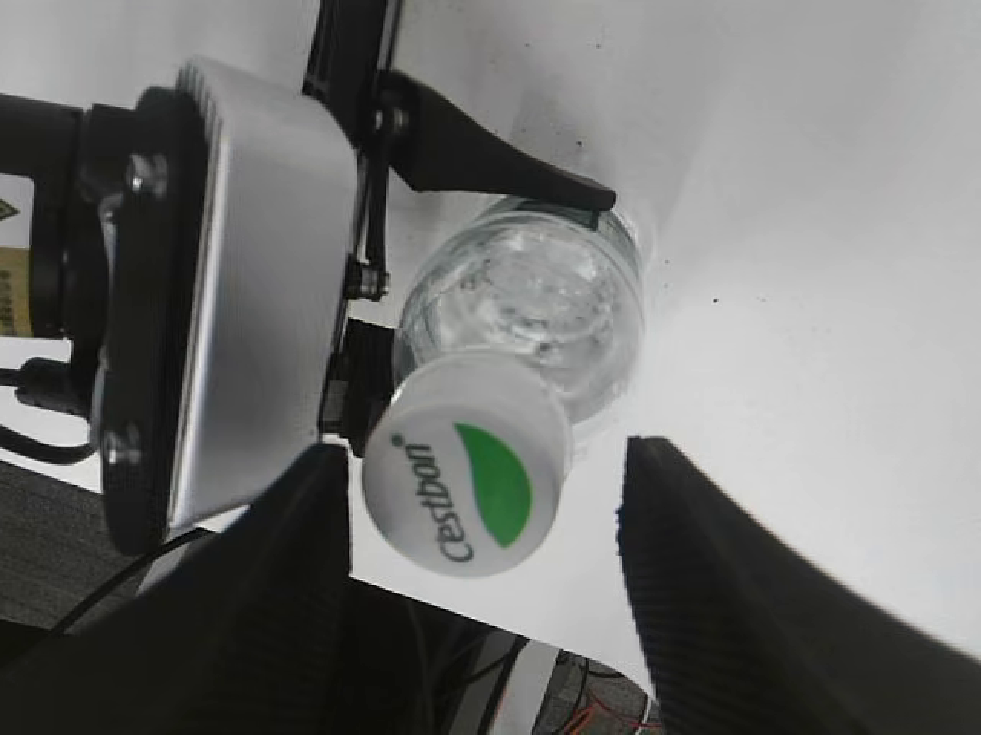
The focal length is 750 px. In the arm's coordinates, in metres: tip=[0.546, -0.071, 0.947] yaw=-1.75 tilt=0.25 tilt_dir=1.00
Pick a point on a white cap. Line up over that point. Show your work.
White cap: at (465, 470)
Going straight down, the gripper lands at: (487, 497)
Offset right in the picture ≈ -0.002 m
Offset up in the picture ≈ 0.009 m
Picture right, in the arm's axes = (cos(yaw), sin(yaw)) = (cos(-1.75), sin(-1.75)) = (-0.178, -0.984)
Picture up, in the arm's axes = (-sin(yaw), cos(yaw)) = (0.984, -0.178)
Move = offset right × picture right + offset up × picture up = -0.002 × (-0.178, -0.984) + 0.009 × (0.984, -0.178) = (0.009, 0.000) m
New position = tip + move = (0.546, -0.071) + (0.009, 0.000) = (0.555, -0.071) m
Length of the move = √(0.009² + 0.000²) = 0.009 m
Lined up before moving (within 0.02 m)? 0.009 < 0.02, so yes
